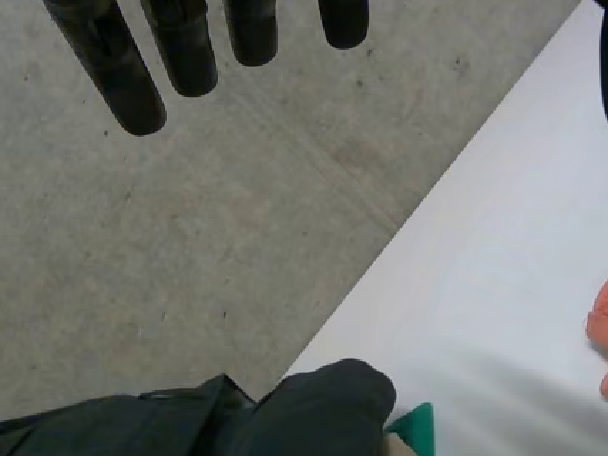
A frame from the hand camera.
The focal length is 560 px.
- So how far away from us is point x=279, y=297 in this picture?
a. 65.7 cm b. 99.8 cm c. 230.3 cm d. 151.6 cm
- a
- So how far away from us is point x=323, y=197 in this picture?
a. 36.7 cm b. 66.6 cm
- b
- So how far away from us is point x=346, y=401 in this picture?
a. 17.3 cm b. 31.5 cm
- b
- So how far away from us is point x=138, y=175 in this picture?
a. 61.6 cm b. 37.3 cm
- a
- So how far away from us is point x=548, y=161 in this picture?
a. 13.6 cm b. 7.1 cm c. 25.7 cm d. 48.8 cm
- d
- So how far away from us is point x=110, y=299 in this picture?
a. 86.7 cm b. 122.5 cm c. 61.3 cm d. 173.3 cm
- c
